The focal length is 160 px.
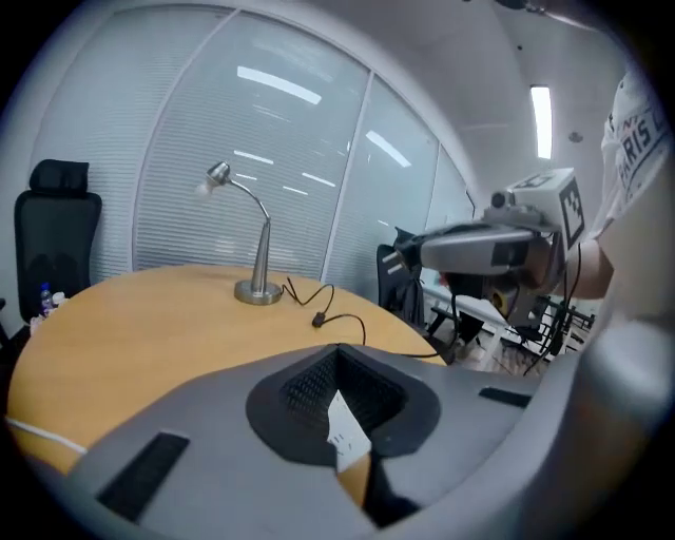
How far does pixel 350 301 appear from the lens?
0.652m

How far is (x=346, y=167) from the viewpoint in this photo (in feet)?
2.982

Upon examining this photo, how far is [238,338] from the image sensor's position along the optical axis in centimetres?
26.9

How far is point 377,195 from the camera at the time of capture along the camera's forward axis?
1.098 metres

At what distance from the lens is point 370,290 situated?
132.8cm

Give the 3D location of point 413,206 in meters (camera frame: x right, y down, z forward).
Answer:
(0.732, -0.574, 1.356)

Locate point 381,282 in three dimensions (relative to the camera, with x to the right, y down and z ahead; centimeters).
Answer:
(29.0, 9.7, 99.7)

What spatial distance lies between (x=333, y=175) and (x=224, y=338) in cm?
96.1

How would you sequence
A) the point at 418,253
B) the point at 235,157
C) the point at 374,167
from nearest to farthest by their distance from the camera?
the point at 418,253
the point at 235,157
the point at 374,167

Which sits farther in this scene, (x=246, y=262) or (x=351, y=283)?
(x=351, y=283)

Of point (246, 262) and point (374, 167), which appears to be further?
point (374, 167)

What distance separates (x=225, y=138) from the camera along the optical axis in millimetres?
541

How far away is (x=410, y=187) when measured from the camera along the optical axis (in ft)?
4.171

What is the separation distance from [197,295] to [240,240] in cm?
43.5

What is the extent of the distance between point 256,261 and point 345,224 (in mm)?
698

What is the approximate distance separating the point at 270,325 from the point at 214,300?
19.4 centimetres

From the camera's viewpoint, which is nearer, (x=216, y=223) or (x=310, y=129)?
(x=216, y=223)

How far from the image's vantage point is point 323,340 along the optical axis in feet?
1.117

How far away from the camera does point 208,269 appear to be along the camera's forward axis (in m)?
0.587

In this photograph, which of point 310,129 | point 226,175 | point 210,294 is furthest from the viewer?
point 310,129

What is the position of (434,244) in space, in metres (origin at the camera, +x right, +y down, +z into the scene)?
(0.076, -0.018, 0.112)

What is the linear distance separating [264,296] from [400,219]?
49.46 inches

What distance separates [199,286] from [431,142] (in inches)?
87.04
